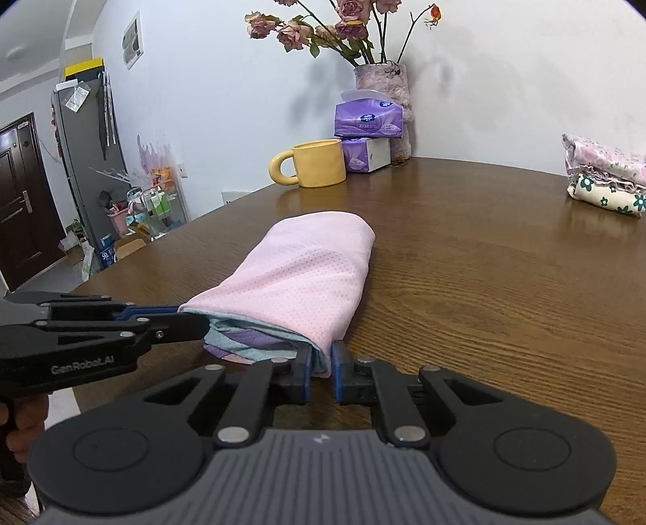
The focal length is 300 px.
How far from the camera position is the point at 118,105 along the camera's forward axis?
1780mm

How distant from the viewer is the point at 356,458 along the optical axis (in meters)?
0.049

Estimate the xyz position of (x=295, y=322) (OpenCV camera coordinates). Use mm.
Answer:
(-13, 25, 149)

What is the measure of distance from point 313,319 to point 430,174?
19.19 inches

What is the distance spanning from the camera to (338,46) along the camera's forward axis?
572mm

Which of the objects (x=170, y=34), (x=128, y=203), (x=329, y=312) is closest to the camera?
(x=329, y=312)

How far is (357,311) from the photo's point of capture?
0.722 ft

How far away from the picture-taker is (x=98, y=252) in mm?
2133

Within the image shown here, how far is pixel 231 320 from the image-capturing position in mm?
158

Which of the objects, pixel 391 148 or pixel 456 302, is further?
pixel 391 148

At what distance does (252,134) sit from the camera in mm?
1074

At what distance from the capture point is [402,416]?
0.204 ft

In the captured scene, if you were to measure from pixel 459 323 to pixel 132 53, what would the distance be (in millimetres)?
2365

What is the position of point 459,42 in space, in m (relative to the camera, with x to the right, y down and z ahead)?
(0.325, -0.543, 0.503)

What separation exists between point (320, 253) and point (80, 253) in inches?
147.44

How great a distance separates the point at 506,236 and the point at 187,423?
13.05 inches

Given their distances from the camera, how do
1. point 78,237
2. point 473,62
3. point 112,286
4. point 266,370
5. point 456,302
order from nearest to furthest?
1. point 266,370
2. point 456,302
3. point 112,286
4. point 473,62
5. point 78,237

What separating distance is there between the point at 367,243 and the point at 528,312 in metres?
0.136

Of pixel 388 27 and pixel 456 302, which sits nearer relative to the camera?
pixel 456 302

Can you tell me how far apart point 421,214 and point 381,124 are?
0.269 m

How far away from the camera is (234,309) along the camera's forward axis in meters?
0.158

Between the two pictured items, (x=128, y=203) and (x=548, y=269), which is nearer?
(x=548, y=269)

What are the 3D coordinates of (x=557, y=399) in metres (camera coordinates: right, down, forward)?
(0.131, 0.071, 0.119)
